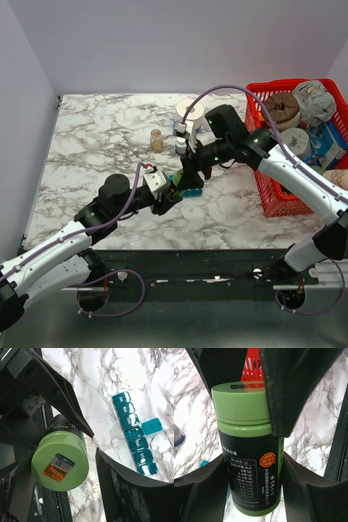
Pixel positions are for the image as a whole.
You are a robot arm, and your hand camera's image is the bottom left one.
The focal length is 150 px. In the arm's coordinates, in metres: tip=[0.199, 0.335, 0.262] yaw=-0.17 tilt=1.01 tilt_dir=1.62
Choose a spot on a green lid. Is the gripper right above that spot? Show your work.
Green lid: at (59, 460)
Where the gripper would land: (66, 453)
Offset right in the picture ≈ 0.006 m (measured in the arm's xy plane; from this camera angle, the point appears left of the landing spot)
Offset up in the picture ≈ -0.006 m
Picture right, in the arm's axes = (cos(yaw), sin(yaw)) = (cos(-0.17), sin(-0.17)) = (0.986, -0.169)
Picture up, in the arm's axes = (-sin(yaw), cos(yaw)) = (0.169, 0.986)
Move = offset right × picture right + offset up × picture up = 0.006 × (0.986, -0.169) + (-0.006) × (0.169, 0.986) = (0.005, -0.007) m
Target = tip + move = (0.199, 0.335) + (0.005, -0.007) = (0.204, 0.328) m
Distance to move = √(0.005² + (-0.007)²) = 0.009 m
Lined up (within 0.02 m)? 0.009 < 0.02, so yes
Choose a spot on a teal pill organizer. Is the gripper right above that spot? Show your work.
Teal pill organizer: at (134, 435)
Where the gripper would land: (66, 453)
Offset right in the picture ≈ 0.079 m
Offset up in the picture ≈ 0.034 m
Picture right, in the arm's axes = (cos(yaw), sin(yaw)) = (cos(-0.17), sin(-0.17)) = (0.986, -0.169)
Picture up, in the arm's axes = (-sin(yaw), cos(yaw)) = (0.169, 0.986)
Move = offset right × picture right + offset up × picture up = 0.079 × (0.986, -0.169) + 0.034 × (0.169, 0.986) = (0.084, 0.020) m
Target = tip + move = (0.199, 0.335) + (0.084, 0.020) = (0.283, 0.355) m
Distance to move = √(0.084² + 0.020²) = 0.086 m
Lined up (within 0.02 m)? 0.086 ≥ 0.02, so no
